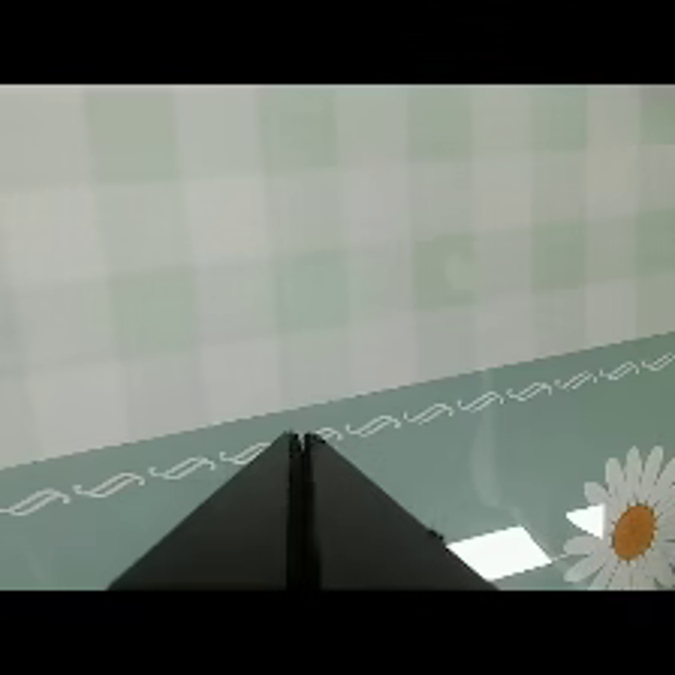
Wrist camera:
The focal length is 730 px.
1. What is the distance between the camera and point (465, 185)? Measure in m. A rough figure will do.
0.38 m
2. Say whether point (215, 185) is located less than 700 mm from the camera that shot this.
Yes
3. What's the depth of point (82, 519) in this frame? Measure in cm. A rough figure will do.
34 cm
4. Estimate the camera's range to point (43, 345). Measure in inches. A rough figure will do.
12 in
